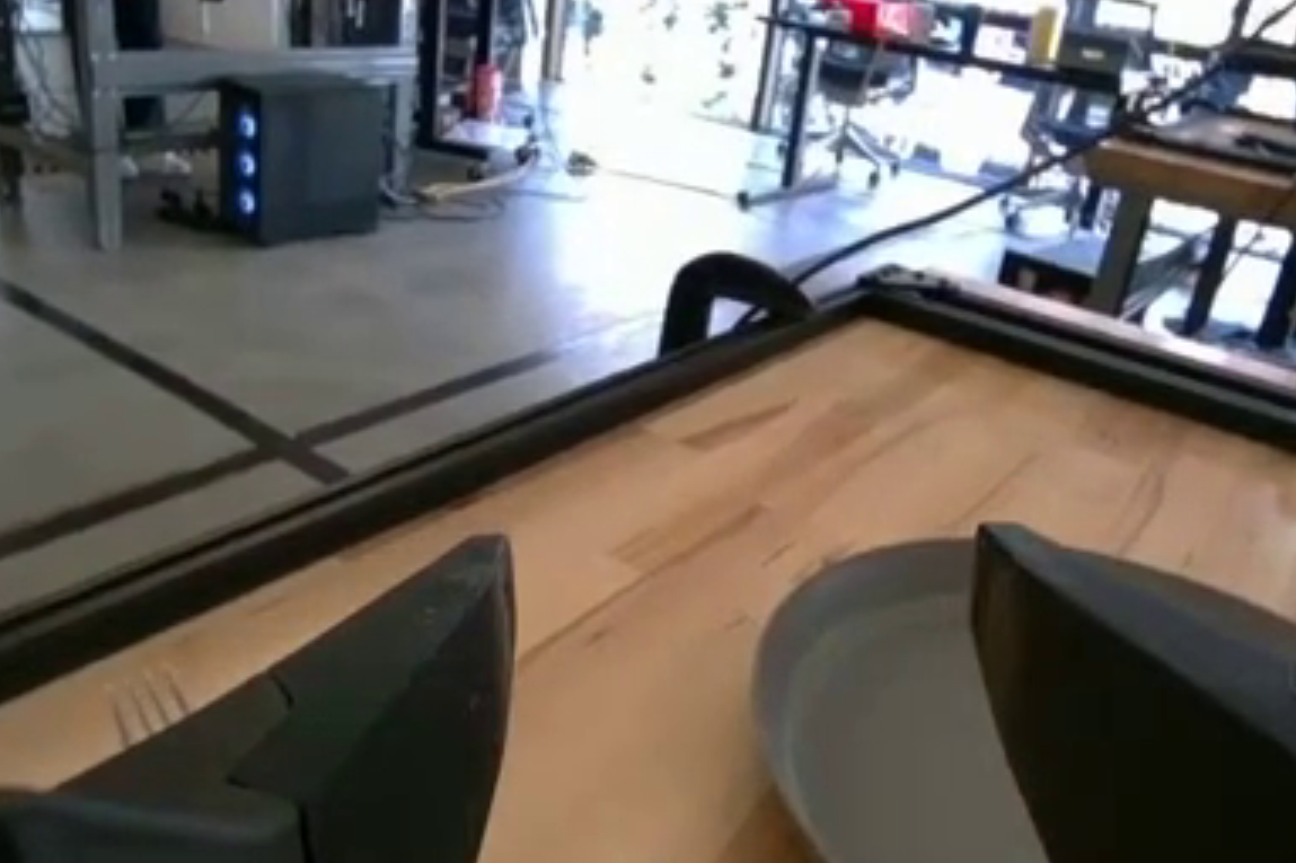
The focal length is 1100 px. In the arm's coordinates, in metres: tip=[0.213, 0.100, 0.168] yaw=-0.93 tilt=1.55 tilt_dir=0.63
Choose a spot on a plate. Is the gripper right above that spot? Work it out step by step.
Plate: pixel (932, 732)
Where the gripper would land: below the image
Error right in the image ≈ 0.122 m
Error up in the image ≈ 0.219 m
Image right, in the arm's axes = (cos(yaw), sin(yaw)) = (cos(-0.93), sin(-0.93)) = (0.598, -0.802)
Image up, in the arm's axes = (-sin(yaw), cos(yaw)) = (0.802, 0.598)
Move = error right · image right + error up · image up = 0.122 · (0.598, -0.802) + 0.219 · (0.802, 0.598) = (0.249, 0.033) m
New position = tip + move = (0.213, 0.100) + (0.249, 0.033) = (0.462, 0.133) m
Distance to move = √(0.249² + 0.033²) = 0.251 m
Lined up (within 0.02 m)? 0.251 ≥ 0.02, so no
